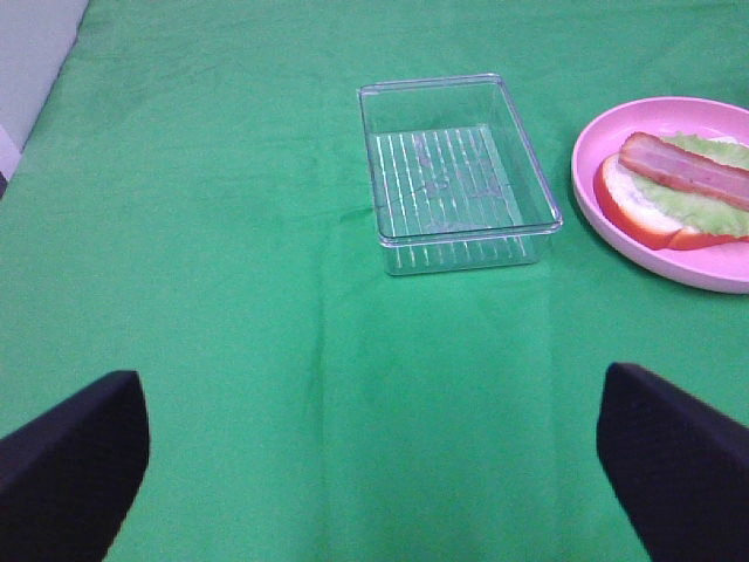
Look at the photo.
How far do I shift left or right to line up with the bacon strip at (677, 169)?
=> 9.8 inches to the right
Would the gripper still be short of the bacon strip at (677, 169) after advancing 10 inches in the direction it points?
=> yes
